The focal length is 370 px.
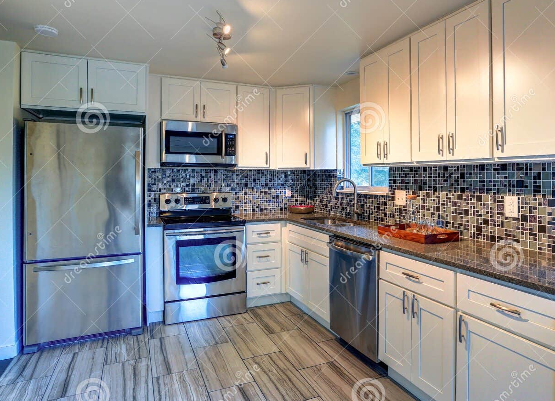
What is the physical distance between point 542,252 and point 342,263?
1302 millimetres

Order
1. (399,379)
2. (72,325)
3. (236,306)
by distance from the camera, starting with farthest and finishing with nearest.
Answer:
(236,306)
(72,325)
(399,379)

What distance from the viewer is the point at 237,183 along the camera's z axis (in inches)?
169

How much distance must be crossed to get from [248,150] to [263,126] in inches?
12.5

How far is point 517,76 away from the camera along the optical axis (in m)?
1.79

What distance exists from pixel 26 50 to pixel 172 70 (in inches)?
43.8

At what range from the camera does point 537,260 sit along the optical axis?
1.82 m

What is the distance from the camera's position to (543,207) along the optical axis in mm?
1969

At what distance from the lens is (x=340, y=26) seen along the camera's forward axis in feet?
8.04

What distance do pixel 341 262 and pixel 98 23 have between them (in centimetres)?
237

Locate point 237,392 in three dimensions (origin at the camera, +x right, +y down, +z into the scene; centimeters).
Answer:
(-25, 121, 235)

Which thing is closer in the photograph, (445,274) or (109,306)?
(445,274)

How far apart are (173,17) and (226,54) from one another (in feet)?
2.24

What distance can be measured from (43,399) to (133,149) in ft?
6.14

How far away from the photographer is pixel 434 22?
90.1 inches

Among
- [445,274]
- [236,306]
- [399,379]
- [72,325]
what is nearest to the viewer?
[445,274]

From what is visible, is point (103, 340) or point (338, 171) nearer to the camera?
point (103, 340)

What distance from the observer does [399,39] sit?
259 cm

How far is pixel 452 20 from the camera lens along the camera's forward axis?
2150mm

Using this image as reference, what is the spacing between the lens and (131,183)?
320cm

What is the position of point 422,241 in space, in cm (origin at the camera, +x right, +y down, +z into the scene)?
(95, 26, 234)

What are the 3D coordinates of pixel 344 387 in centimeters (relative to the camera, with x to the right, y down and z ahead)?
(44, 120, 234)

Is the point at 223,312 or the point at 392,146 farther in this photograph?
the point at 223,312
